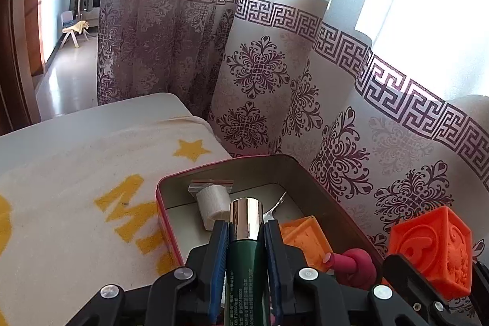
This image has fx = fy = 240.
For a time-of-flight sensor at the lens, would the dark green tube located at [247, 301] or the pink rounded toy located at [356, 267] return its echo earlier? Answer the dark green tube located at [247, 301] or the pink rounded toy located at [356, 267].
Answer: the dark green tube
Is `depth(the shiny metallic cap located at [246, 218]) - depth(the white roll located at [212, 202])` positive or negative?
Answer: negative
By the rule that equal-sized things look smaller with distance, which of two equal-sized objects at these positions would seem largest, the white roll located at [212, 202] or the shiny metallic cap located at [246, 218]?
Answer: the shiny metallic cap
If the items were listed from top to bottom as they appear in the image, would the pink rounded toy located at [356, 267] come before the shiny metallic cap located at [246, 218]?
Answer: no
